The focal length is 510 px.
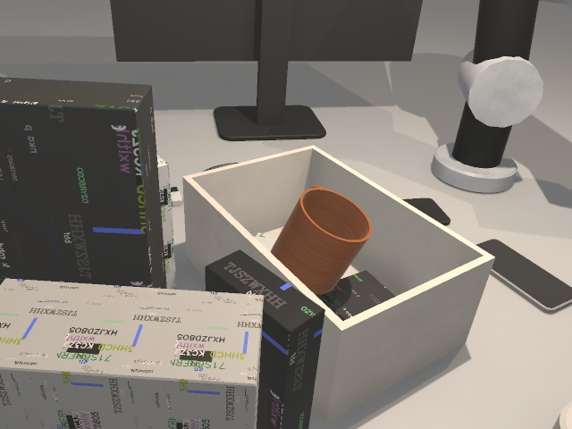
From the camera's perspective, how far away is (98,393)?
0.815 feet

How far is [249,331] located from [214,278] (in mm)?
127

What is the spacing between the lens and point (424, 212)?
2.644 feet

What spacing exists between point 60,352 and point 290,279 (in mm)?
246

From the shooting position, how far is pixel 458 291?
509mm

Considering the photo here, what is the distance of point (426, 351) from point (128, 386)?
36.8cm

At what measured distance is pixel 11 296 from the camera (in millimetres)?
282

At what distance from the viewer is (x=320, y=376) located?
466 mm

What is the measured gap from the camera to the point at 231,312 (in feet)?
0.930

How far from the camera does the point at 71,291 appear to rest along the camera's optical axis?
11.35 inches

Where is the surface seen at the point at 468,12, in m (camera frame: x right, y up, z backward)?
(0.833, 0.923, -2.371)

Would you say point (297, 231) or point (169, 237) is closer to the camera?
point (297, 231)

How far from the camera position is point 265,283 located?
38.5 cm

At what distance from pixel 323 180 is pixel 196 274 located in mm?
216

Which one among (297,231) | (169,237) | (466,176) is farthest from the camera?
(466,176)

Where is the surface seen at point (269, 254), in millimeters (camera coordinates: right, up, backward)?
(-16, -39, -499)
